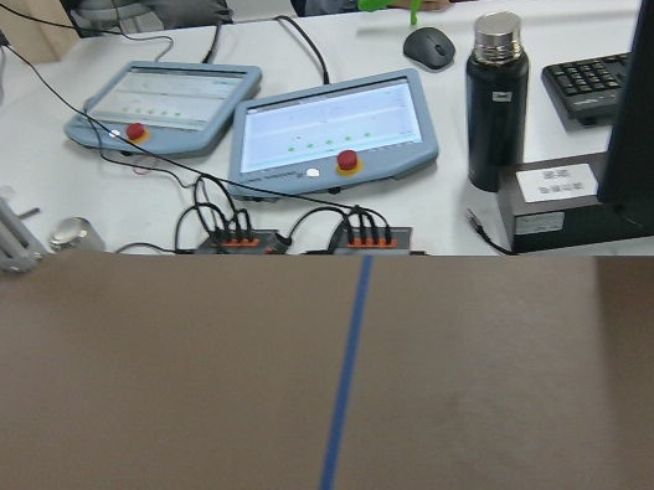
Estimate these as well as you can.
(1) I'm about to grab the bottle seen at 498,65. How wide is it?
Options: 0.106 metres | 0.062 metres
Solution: 0.062 metres
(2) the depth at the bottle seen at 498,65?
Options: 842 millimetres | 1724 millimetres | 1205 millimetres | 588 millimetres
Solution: 588 millimetres
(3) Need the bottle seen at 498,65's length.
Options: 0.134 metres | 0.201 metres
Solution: 0.201 metres
